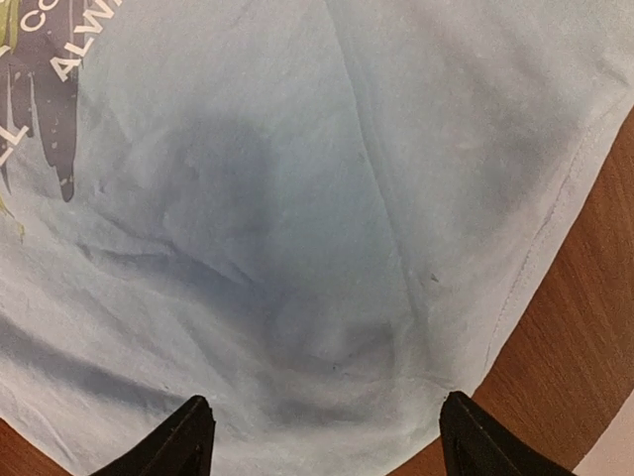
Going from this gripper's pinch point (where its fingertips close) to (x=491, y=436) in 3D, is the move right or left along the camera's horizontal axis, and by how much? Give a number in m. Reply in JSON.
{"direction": "right", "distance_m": 0.038}

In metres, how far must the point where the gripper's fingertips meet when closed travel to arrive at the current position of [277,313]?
0.041

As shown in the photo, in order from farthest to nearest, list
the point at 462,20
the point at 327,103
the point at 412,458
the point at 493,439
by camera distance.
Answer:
1. the point at 412,458
2. the point at 327,103
3. the point at 462,20
4. the point at 493,439

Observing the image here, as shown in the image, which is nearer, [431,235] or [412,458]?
[431,235]

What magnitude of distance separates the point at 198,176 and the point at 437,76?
0.288ft

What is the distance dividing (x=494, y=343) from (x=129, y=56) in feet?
0.666

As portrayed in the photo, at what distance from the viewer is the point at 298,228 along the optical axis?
0.117 m

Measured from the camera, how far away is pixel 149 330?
10.9 cm

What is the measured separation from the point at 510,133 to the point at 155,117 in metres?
0.119

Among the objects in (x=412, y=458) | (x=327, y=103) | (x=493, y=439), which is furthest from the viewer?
(x=412, y=458)

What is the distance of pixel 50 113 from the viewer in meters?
0.089

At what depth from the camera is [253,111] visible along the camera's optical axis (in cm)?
10.7

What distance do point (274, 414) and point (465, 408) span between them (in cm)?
8.1

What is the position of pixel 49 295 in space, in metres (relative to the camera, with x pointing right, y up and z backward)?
(-0.106, -0.023, -0.099)

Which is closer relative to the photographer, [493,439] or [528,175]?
[493,439]

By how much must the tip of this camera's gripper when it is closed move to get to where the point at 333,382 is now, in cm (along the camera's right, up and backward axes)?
(0.3, -0.5, -3.6)

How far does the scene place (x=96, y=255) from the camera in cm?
9.9

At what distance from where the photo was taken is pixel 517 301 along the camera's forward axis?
14.9 centimetres

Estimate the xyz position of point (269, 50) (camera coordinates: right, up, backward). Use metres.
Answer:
(-0.018, 0.065, -0.105)

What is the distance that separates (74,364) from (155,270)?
0.059 metres

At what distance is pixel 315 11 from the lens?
106mm

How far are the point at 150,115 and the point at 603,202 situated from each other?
0.246 meters

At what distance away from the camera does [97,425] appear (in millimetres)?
109

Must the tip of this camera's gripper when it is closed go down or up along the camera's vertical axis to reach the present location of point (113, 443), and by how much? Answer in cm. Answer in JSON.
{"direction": "down", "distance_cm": 3.9}

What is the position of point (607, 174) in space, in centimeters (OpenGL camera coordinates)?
(18.3, 4.0, -15.8)

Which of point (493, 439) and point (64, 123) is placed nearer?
point (493, 439)

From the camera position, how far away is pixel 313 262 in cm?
12.0
